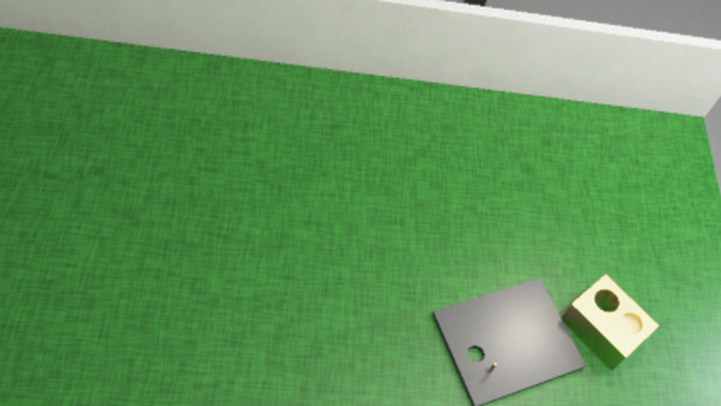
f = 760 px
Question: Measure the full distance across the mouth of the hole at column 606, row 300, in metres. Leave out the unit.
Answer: 0.041

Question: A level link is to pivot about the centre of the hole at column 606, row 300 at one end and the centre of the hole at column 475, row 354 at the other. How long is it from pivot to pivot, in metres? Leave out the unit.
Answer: 0.212

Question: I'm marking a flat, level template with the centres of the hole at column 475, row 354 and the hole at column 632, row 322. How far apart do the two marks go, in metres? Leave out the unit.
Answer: 0.237

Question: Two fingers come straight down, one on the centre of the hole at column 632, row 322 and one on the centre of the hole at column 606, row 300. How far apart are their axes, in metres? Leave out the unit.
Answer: 0.049

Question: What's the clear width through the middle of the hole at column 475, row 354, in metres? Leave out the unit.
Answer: 0.027

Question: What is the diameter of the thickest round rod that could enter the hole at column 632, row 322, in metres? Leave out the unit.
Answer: 0.034

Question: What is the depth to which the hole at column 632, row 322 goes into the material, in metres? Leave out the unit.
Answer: 0.011

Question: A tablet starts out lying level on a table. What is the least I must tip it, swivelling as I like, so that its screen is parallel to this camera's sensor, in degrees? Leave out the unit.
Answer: 33

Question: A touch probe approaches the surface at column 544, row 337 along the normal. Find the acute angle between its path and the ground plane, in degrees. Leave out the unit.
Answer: 90

